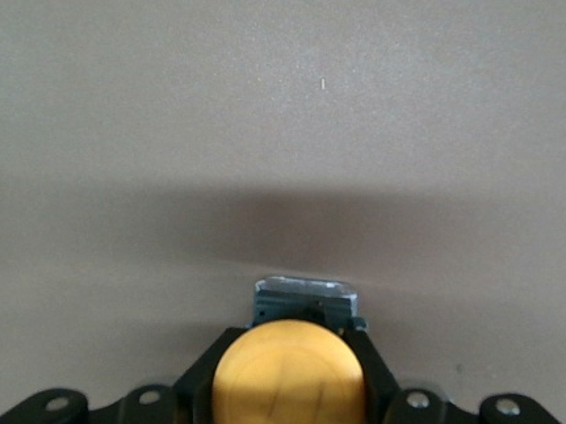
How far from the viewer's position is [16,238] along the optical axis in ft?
0.693

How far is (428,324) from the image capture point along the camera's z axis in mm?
202

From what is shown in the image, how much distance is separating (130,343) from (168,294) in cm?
2.5

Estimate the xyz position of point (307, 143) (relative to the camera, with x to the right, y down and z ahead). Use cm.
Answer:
(1.0, -2.7, 19.7)

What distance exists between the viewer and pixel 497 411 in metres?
0.110

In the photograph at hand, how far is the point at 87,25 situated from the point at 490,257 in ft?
0.598

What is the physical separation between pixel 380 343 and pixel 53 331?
13.0 centimetres

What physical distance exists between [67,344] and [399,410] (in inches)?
5.91

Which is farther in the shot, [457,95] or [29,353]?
[29,353]

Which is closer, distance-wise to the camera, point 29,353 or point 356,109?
point 356,109

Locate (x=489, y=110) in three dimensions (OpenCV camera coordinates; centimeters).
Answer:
(8.1, -4.0, 19.0)

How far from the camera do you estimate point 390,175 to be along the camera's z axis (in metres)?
0.196

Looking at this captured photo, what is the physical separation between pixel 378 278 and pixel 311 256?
28mm

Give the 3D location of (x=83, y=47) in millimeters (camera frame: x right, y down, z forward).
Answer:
(-77, -64, 200)

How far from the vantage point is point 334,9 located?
0.190m

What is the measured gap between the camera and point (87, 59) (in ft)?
0.659

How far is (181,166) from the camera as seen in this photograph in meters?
0.202

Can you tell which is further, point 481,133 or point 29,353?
point 29,353

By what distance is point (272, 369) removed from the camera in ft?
0.418

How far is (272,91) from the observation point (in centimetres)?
19.6
